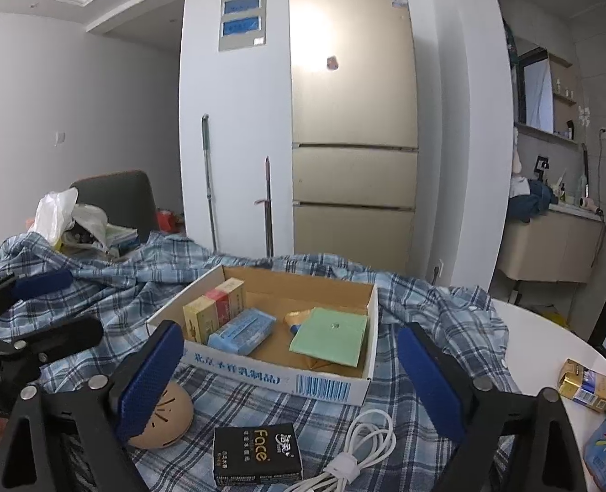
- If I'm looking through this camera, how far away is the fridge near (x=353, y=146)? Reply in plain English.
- I'd say 1.066 m.
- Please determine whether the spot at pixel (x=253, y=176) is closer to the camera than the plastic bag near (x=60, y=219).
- Nope
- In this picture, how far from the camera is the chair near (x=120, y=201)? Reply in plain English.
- I'd say 0.847 m.
